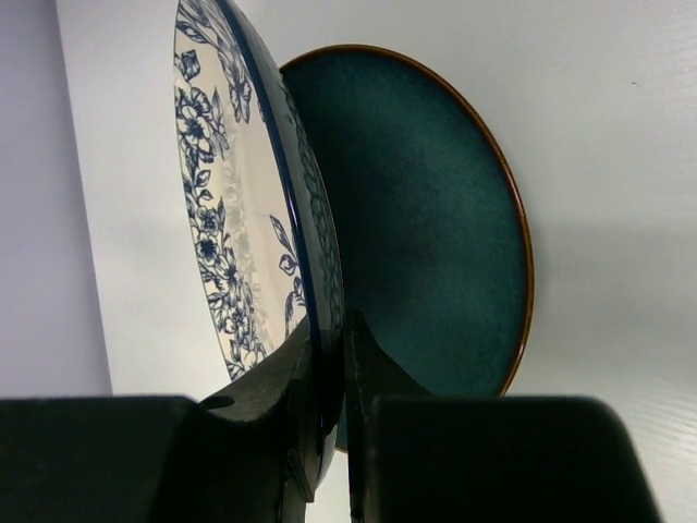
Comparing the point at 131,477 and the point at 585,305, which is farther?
the point at 585,305

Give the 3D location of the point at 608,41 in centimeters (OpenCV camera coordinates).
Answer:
(8.8, -7.6, 14.5)

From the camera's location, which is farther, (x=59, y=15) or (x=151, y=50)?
(x=59, y=15)

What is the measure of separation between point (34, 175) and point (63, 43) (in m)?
0.151

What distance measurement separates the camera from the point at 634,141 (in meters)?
0.145

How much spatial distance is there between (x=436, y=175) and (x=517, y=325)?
7.0cm

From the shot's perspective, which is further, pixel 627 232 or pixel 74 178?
pixel 74 178

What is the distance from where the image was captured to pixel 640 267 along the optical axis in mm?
149

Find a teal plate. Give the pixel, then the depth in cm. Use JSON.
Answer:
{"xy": [426, 219], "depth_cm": 19.1}

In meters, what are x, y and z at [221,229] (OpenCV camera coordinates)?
(-0.067, -0.018, 0.224)

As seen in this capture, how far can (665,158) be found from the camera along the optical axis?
14.0 centimetres

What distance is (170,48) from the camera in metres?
0.326

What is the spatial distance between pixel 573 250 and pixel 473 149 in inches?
2.16

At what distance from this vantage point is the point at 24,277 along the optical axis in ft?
1.620

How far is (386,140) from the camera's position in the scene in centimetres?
19.7

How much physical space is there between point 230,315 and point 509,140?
0.527 feet

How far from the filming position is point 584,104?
152 millimetres

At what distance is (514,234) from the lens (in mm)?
168
